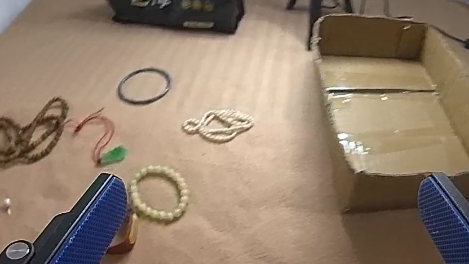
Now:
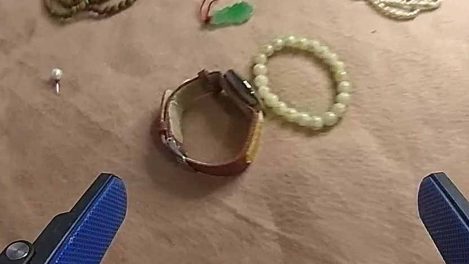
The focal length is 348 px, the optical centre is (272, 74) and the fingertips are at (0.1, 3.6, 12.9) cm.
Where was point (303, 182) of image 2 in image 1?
[166, 250]
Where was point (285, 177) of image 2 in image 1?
[155, 249]
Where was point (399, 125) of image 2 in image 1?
[223, 210]
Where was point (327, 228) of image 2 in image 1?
out of view
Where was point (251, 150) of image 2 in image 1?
[131, 235]
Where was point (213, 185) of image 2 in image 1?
[115, 259]
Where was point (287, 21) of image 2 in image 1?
[148, 156]
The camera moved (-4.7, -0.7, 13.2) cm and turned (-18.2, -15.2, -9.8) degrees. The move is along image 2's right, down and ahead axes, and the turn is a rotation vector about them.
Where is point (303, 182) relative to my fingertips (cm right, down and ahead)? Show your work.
Same point in image 1: (166, 250)
Lens distortion: too large to triangulate
Depth by eye ≈ 17.3 cm
Right of the camera ≈ 1.6 cm
Down from the camera ≈ 5.6 cm
From the fingertips = (right, down, depth) − fingertips = (1.6, 5.6, 17.3) − (0.1, 3.6, 12.9) = (1.5, 2.0, 4.4) cm
Between the fingers? no
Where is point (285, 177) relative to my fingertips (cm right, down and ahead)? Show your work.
Same point in image 1: (155, 249)
Lens distortion: too large to triangulate
Depth by eye ≈ 17.6 cm
Right of the camera ≈ 0.7 cm
Down from the camera ≈ 5.4 cm
From the fingertips = (right, down, depth) − fingertips = (0.7, 5.4, 17.6) − (0.1, 3.6, 12.9) = (0.6, 1.8, 4.7) cm
Between the fingers? no
